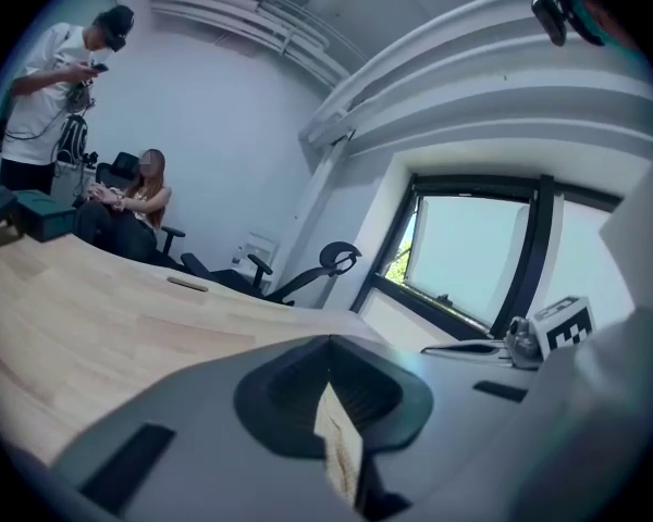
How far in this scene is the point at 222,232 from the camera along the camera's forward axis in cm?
153.3

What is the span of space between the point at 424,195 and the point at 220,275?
157.8 centimetres

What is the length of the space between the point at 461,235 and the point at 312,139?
174.8 centimetres

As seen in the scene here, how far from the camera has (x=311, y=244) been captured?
158.0 centimetres

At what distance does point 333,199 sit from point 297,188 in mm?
519

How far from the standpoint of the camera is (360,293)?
1200 mm

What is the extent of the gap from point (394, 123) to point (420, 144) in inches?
12.45

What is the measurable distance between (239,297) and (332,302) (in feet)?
2.482

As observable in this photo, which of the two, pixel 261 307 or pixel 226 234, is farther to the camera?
pixel 226 234

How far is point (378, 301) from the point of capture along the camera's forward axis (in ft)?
3.745

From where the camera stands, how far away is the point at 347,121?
1.064m

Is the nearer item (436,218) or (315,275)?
(315,275)

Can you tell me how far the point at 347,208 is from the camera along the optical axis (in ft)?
4.127

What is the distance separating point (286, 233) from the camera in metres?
1.592

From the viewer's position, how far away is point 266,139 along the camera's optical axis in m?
1.448

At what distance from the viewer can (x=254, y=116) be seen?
1307mm

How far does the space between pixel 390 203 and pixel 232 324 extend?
1.142 metres

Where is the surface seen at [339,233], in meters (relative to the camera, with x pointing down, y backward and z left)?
(-0.212, -1.236, -0.095)

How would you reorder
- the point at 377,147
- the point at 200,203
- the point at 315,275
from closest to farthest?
1. the point at 315,275
2. the point at 377,147
3. the point at 200,203

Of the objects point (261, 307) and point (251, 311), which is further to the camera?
point (261, 307)

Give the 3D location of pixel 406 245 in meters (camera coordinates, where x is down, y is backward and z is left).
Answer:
(-0.122, -1.217, -0.630)

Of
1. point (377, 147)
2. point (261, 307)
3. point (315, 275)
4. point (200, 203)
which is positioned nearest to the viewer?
point (261, 307)

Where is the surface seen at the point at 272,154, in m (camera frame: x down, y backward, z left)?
(-1.143, -1.533, 0.581)
